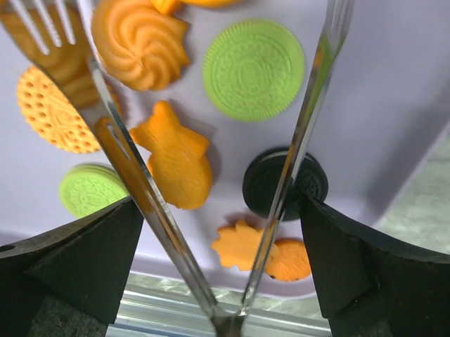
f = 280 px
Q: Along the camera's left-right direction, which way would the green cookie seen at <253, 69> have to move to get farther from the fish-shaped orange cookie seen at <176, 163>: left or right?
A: right
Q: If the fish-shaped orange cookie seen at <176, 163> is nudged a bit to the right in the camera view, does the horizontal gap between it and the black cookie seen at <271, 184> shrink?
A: yes
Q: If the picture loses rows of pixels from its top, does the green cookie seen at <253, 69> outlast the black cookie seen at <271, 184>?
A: no
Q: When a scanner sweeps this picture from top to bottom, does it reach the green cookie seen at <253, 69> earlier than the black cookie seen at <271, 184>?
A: yes
